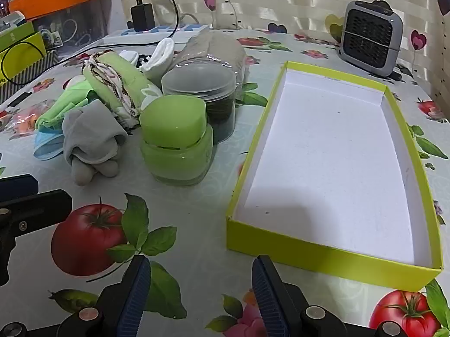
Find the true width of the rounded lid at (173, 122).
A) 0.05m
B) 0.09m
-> A)
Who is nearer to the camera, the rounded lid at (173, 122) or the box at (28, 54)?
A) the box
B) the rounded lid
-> B)
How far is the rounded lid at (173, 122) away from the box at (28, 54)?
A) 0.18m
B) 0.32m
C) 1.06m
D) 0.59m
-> D)
